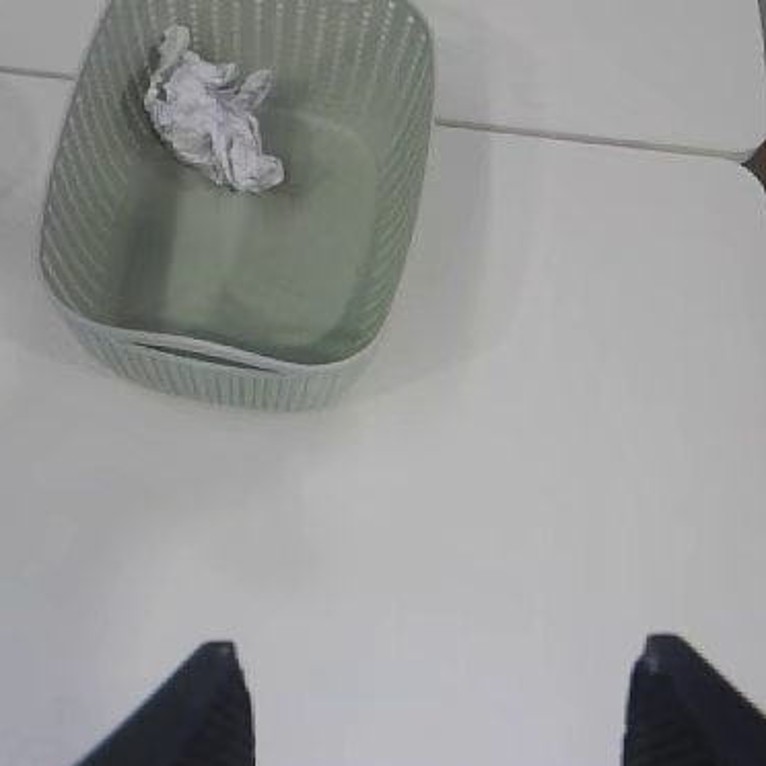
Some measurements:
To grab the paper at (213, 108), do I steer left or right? It's left for the paper at (213, 108).
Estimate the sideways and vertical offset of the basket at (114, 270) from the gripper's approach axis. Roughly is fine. It's 15cm to the left and 5cm down in the gripper's frame.
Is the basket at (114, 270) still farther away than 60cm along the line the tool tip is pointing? no
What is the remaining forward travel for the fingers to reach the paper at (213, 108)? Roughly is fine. 42cm ahead.
